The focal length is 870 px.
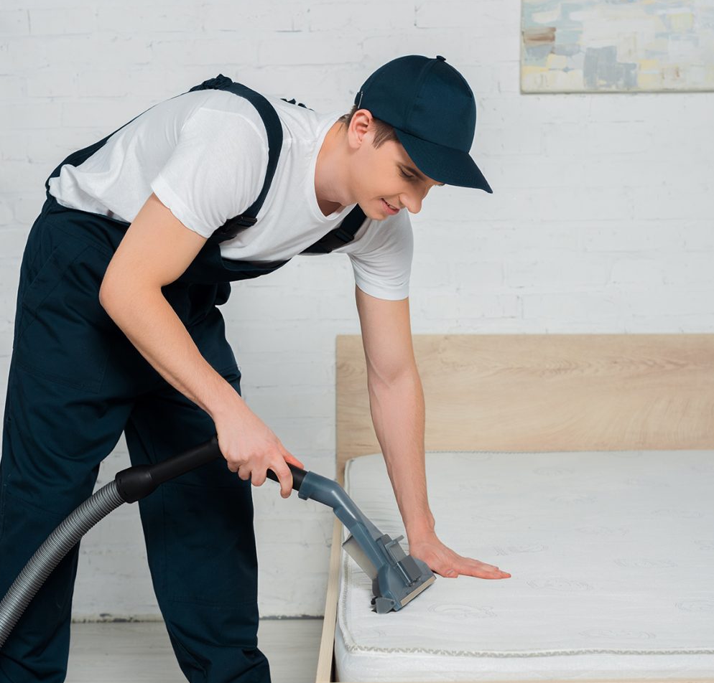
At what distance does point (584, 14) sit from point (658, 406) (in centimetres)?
105

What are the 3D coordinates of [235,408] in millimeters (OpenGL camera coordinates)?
(-166, -92, -1192)

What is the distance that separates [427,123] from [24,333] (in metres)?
0.74

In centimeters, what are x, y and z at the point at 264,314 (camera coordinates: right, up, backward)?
(-25, 7, -241)

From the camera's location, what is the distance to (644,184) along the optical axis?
234 cm

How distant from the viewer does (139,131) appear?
4.40ft

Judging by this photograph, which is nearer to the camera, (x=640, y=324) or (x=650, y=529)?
(x=650, y=529)

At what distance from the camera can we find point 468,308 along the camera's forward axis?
2.39m

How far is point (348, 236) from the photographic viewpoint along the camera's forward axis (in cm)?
148

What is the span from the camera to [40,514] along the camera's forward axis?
1407 millimetres

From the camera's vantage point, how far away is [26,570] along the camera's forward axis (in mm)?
1329

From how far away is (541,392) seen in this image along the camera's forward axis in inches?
93.2

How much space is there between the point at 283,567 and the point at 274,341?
2.18 ft

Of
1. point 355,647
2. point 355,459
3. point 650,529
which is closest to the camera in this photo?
point 355,647

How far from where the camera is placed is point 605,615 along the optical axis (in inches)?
50.9

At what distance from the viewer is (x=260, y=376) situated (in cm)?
243

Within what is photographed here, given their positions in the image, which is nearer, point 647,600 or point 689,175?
point 647,600

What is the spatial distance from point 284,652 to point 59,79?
1627 millimetres

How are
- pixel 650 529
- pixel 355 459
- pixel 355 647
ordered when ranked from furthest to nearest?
1. pixel 355 459
2. pixel 650 529
3. pixel 355 647

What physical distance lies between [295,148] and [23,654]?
942mm

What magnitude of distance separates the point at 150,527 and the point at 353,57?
133cm

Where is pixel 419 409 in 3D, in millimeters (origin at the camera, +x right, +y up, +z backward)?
(114, -124, -1589)

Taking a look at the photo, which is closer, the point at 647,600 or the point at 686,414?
the point at 647,600
